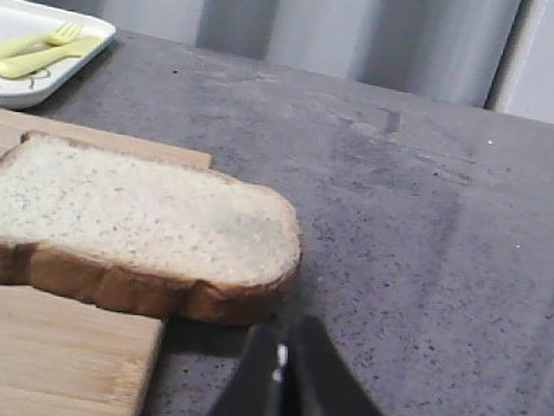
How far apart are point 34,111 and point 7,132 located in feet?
0.28

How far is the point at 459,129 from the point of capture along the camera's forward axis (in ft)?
2.13

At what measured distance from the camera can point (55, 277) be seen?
253 mm

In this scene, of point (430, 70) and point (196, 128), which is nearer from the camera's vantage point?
point (196, 128)

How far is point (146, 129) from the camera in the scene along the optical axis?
47.2cm

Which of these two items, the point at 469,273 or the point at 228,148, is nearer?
the point at 469,273

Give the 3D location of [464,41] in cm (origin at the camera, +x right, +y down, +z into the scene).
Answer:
(19.4, -17.2, 71.9)

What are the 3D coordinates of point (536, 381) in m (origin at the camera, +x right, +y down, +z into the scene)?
(0.111, 0.074, 0.303)

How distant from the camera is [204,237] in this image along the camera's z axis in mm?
287

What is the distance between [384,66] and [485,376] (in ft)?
1.61

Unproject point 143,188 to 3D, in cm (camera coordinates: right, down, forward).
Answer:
(-6.0, -0.9, 31.4)

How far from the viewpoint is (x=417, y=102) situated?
28.06 inches

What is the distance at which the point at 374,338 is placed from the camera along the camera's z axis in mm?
305

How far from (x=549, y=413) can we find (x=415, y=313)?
7.2 cm

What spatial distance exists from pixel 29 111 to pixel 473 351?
0.31 metres

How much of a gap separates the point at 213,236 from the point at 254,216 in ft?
0.10

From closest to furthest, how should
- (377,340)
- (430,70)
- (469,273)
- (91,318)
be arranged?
(91,318) → (377,340) → (469,273) → (430,70)

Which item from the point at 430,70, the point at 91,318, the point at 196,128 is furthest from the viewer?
the point at 430,70

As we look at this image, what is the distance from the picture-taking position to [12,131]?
1.239ft

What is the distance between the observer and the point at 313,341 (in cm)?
10.6

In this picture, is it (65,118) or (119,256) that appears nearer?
(119,256)

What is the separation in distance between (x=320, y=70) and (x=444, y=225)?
1.139 feet

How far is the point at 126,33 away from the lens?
699 millimetres
